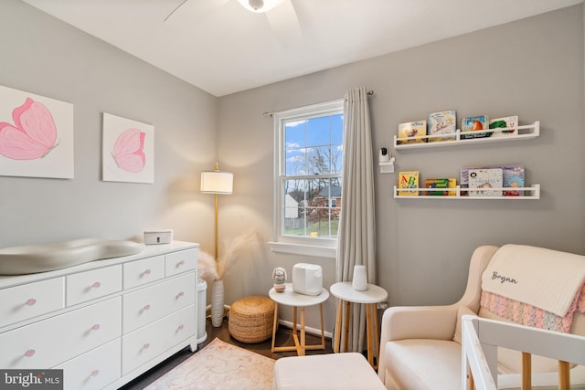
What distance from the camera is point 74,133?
5.76 feet

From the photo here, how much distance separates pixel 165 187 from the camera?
238cm

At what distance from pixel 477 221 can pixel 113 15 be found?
2.93 metres

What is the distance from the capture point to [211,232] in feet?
9.40

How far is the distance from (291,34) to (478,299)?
205 cm

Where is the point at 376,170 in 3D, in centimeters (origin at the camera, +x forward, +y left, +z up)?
(208, -72, 21)

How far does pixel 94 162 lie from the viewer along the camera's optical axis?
1.87m

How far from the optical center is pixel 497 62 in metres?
1.70

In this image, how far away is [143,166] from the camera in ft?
7.14

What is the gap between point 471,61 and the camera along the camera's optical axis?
177 cm

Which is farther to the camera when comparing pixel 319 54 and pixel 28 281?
pixel 319 54

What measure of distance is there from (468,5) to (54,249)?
2.90 meters

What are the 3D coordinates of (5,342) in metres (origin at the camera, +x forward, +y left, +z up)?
(1.13, 1.35, -0.69)

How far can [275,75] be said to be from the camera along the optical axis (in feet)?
8.00

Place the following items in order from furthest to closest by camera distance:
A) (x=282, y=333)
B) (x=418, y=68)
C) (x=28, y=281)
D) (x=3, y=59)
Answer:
(x=282, y=333)
(x=418, y=68)
(x=3, y=59)
(x=28, y=281)

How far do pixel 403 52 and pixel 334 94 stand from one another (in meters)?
0.64

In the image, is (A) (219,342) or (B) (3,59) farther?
(A) (219,342)

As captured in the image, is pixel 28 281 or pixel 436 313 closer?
pixel 28 281

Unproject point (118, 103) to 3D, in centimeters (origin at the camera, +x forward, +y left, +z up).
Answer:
(201, 145, 76)

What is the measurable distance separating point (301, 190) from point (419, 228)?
1154mm

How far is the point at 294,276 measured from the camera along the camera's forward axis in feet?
6.62

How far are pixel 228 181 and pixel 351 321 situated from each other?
1.75 metres

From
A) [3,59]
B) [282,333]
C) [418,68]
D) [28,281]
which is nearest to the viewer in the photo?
[28,281]
